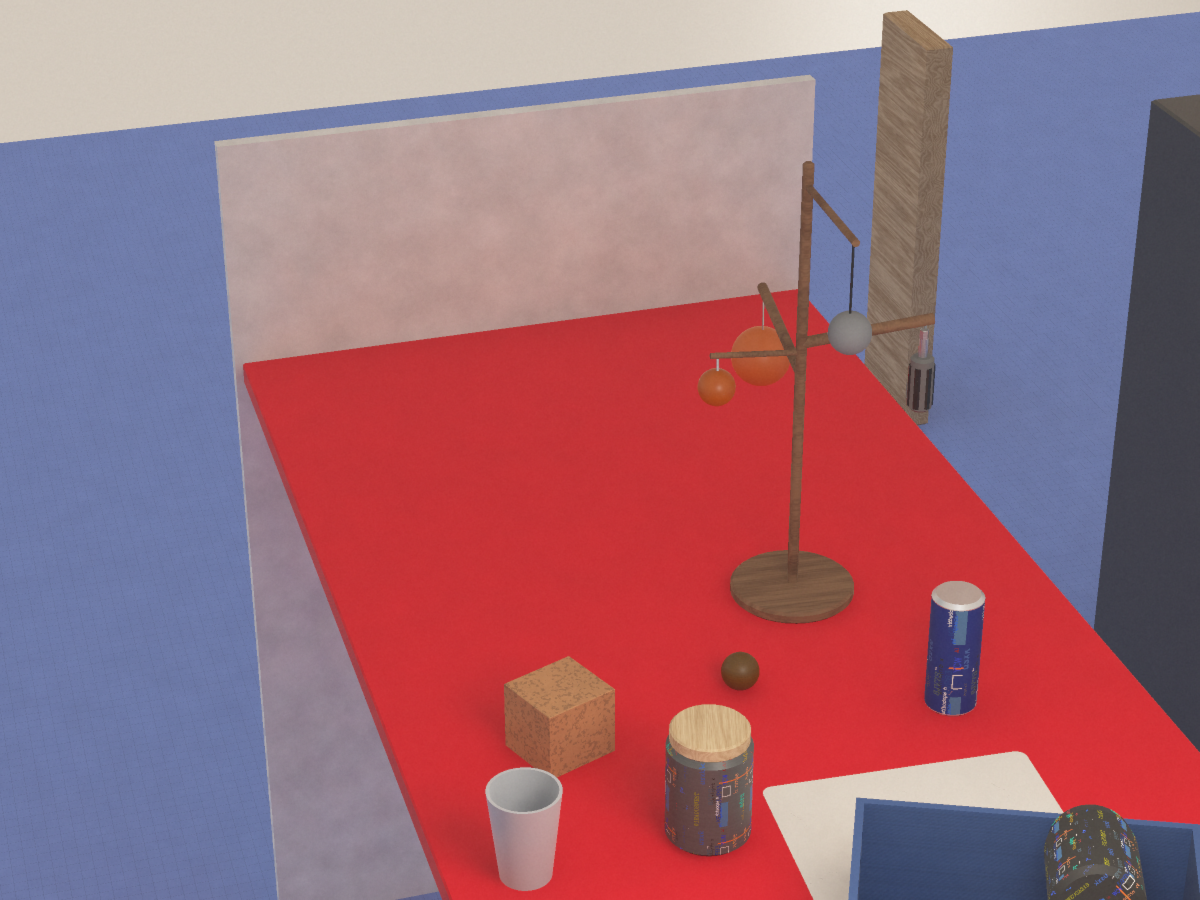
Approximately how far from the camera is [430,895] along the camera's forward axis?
3.737 m

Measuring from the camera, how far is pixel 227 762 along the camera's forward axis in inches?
158.67

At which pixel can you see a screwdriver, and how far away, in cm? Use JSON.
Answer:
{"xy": [921, 376], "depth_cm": 264.0}

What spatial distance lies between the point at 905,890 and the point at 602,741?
365mm

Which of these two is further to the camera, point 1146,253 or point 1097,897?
point 1146,253

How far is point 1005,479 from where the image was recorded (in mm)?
4823

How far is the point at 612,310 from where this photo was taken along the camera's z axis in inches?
132.55

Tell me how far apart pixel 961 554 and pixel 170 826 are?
1576mm

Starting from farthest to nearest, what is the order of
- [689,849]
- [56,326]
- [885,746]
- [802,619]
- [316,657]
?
[56,326], [316,657], [802,619], [885,746], [689,849]

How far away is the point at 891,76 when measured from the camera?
4803mm

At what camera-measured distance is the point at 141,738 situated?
4.089 meters

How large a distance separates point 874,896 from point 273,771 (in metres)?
1.468

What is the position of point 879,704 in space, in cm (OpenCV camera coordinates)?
(28.5, 26.0, 256.8)

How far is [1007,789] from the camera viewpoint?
244.1 centimetres

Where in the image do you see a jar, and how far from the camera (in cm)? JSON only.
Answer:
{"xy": [1092, 857], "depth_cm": 206.5}

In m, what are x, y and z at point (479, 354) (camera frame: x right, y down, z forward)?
(-0.156, -0.124, 3.265)

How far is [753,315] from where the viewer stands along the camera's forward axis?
132.41 inches

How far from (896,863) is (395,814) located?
4.985 ft

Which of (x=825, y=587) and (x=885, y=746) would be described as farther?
(x=825, y=587)
